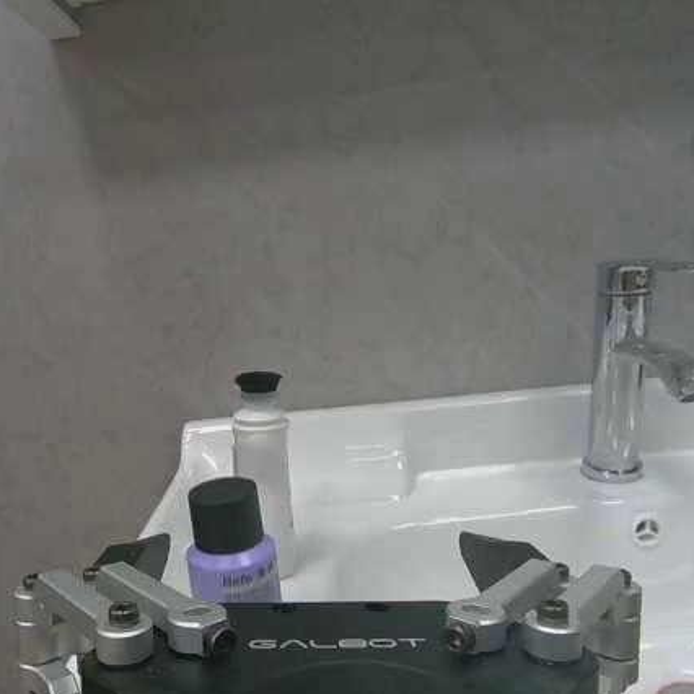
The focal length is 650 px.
What's the actual width across the black cap seen at x=224, y=504 in inches? Answer: 1.2 inches.
Distance from camera: which is greater, the black cap seen at x=224, y=504 or the chrome tap? Answer: The chrome tap.
In the actual world, the white bottle seen at x=259, y=422 is how far from the black cap seen at x=224, y=504 in inches? Answer: 5.7 inches.
What's the camera's distance to the white bottle seen at x=259, y=422 in inches? Answer: 17.2 inches.
